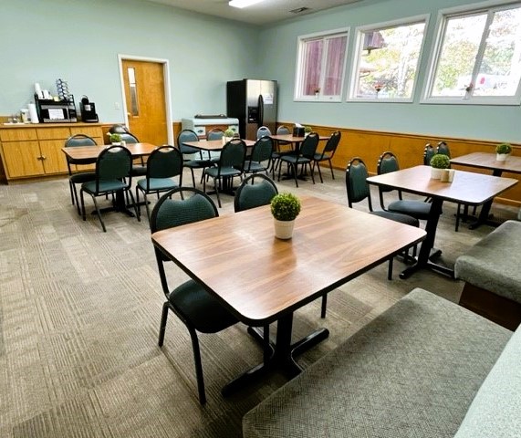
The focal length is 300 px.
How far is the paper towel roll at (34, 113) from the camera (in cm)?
458.6
